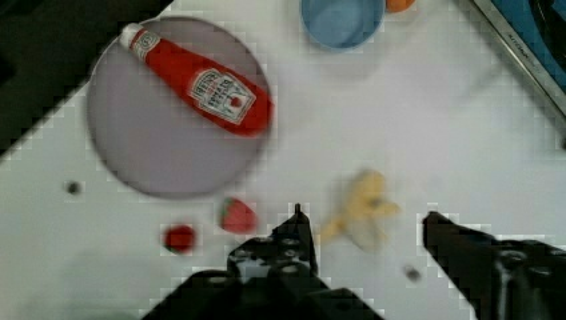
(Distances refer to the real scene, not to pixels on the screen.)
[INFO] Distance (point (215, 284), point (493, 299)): 82 mm.
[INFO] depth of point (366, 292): 583 mm.
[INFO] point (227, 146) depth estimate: 581 mm.
